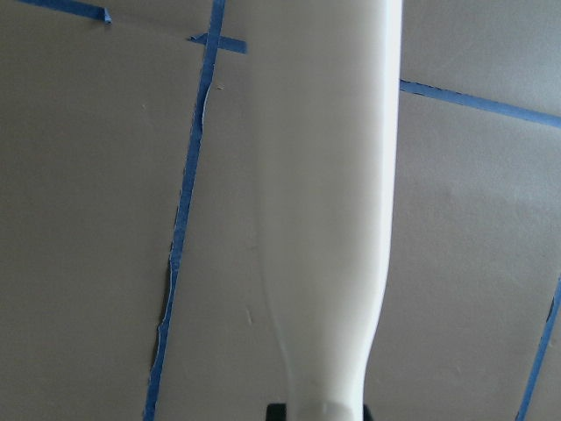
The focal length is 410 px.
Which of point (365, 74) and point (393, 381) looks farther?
point (393, 381)

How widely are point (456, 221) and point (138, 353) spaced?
0.330 m

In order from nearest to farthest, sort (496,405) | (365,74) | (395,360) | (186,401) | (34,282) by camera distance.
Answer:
(365,74) → (34,282) → (186,401) → (395,360) → (496,405)

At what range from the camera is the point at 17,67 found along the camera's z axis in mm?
320

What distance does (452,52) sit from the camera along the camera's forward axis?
371 mm

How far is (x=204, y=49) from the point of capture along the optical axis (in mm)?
339

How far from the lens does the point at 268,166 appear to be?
139mm

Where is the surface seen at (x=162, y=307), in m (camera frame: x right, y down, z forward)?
(-0.109, 0.090, 0.372)

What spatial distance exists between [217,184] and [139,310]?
0.136 m

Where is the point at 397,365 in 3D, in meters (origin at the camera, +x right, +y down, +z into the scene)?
(0.120, 0.162, 0.420)

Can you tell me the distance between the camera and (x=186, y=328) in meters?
0.379

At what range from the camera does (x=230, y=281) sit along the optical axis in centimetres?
37.8

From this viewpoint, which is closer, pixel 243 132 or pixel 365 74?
pixel 365 74

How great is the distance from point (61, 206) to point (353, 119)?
0.986ft

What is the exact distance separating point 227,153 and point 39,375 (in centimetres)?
26.3

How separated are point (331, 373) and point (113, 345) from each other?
312mm

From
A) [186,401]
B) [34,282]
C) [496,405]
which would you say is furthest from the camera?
[496,405]

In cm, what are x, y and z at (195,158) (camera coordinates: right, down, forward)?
(-7.5, -4.4, 35.4)

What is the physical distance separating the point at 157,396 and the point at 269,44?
358 millimetres

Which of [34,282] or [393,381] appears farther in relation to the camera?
[393,381]

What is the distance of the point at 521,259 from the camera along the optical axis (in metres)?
0.421

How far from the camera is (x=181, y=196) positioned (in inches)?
14.08

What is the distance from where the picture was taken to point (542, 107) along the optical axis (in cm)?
39.5
